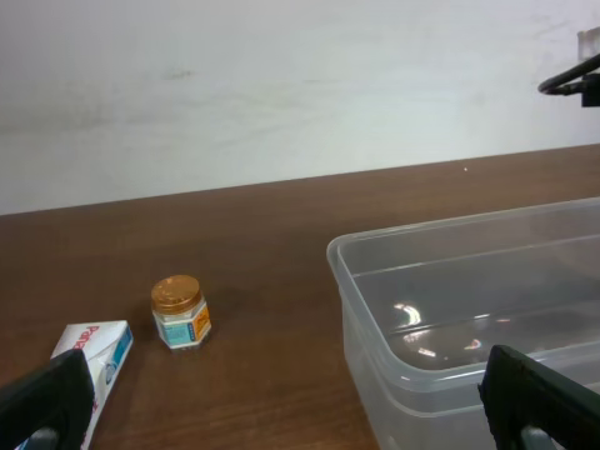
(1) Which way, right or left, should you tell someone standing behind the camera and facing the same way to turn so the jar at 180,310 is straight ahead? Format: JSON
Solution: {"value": "left"}
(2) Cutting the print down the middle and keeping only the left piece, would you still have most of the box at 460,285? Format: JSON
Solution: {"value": "no"}
